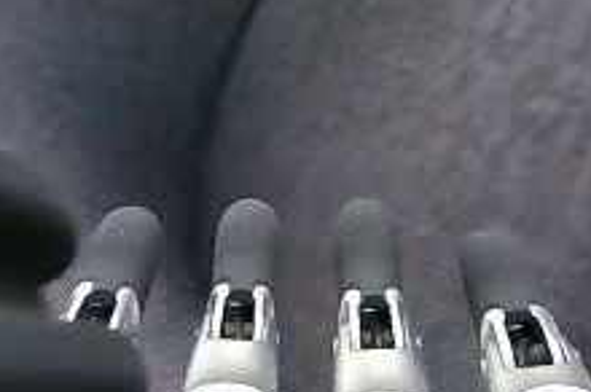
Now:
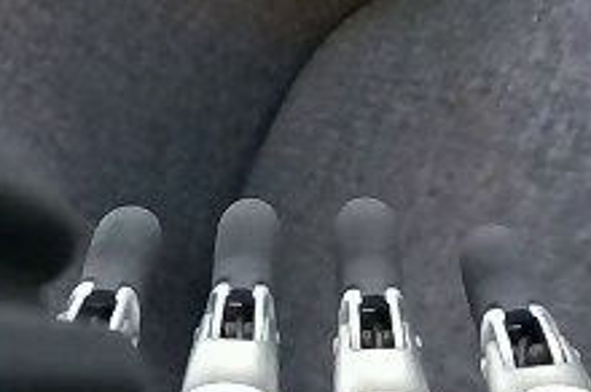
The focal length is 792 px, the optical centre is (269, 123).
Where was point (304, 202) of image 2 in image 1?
[284, 85]
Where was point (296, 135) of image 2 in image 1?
[277, 22]
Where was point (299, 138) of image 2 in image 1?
[280, 25]
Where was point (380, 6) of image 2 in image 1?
out of view
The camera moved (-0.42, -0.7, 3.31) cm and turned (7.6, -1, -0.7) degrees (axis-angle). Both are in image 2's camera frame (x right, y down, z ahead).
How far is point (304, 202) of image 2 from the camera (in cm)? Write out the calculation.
Same point in image 1: (284, 85)
Lens distortion: small
Without the rotation = (284, 85) rotated by (-7.6, 1, 0.7) degrees = (298, 191)
Shift in y = 191 - 202 = -11 px
Pixels from centre = 191 - 123 = 68 px
Depth = (focal length × move down - pixels from centre × move ahead) / shift = (792 × (-0.7) - 68 × 3.31) / (-11) = (-554.4 - 225.08) / (-11) = -779.48 / (-11) = 70.9 cm
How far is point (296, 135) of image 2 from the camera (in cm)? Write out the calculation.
Same point in image 1: (277, 22)
Lens distortion: small
Without the rotation = (277, 22) rotated by (-7.6, 1, 0.7) degrees = (291, 128)
Shift in y = 128 - 135 = -7 px, too small to triangulate
Estimated depth ≈ 78.7 cm
